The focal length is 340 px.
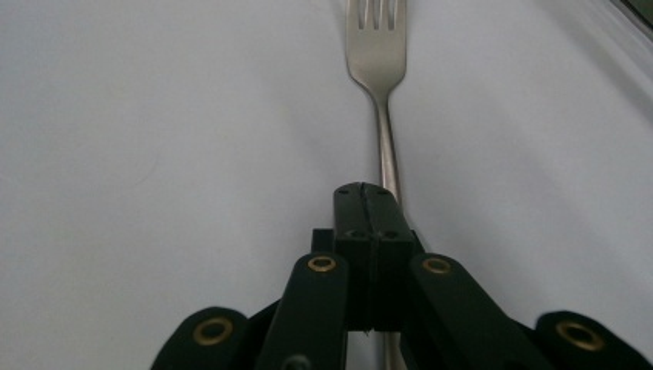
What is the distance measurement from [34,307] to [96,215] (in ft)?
0.101

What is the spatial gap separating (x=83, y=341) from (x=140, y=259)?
0.088 ft

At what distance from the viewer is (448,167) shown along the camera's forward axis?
0.118 metres

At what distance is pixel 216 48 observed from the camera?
12.8cm

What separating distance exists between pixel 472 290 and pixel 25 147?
0.469ft

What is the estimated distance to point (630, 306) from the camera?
0.351 feet

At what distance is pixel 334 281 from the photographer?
63mm

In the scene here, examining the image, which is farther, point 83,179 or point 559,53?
point 559,53

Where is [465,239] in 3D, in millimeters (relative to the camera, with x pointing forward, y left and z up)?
(111, -46, -18)

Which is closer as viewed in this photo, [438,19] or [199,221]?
[199,221]

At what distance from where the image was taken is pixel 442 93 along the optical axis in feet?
0.413

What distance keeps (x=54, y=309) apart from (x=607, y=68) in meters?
0.213

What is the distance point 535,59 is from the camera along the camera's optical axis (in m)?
0.132

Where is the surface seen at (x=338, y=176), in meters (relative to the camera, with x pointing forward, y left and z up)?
(0.115, -0.004, 0.003)

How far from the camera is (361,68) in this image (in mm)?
126

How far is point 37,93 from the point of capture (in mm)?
119
